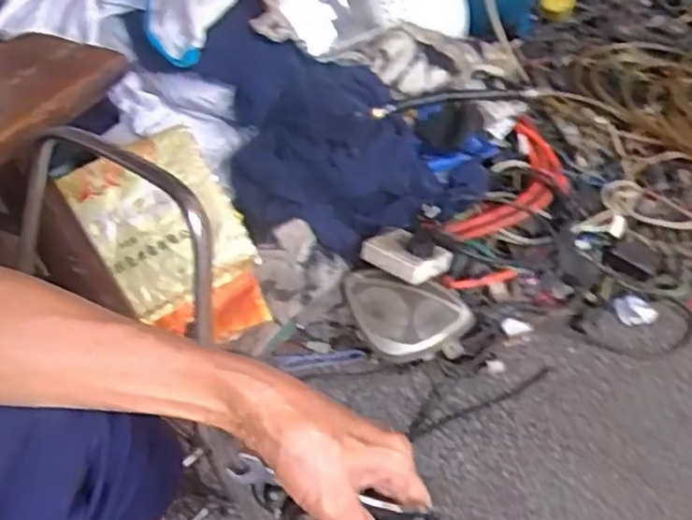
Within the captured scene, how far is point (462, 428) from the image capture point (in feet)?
2.944

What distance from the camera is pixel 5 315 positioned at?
376 millimetres

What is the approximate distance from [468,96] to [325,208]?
325 mm

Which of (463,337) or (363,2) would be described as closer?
(463,337)

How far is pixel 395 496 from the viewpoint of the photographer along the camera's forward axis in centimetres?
40.9

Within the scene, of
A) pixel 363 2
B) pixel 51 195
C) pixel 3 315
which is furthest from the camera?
pixel 363 2

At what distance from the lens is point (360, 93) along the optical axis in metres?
1.087

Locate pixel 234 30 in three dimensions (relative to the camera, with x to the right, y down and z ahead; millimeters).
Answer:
(-158, -325, 1032)

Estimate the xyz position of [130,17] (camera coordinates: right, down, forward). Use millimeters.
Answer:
(-295, -333, 998)

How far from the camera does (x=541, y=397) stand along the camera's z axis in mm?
930

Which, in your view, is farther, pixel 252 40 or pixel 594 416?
pixel 252 40

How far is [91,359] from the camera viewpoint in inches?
14.66

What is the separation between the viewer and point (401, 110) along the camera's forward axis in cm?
110.7

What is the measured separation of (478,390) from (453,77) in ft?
1.773

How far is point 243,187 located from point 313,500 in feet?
2.212

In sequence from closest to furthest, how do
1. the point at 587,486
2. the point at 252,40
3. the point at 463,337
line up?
the point at 587,486 → the point at 463,337 → the point at 252,40

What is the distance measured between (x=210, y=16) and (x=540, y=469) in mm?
745

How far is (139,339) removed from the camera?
1.246 ft

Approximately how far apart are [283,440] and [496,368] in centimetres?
62.8

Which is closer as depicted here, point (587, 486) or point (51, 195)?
point (51, 195)

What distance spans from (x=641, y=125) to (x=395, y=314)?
58.4cm

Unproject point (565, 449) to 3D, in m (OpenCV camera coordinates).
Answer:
(0.265, 0.229, 0.881)

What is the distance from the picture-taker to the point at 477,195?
3.368 feet
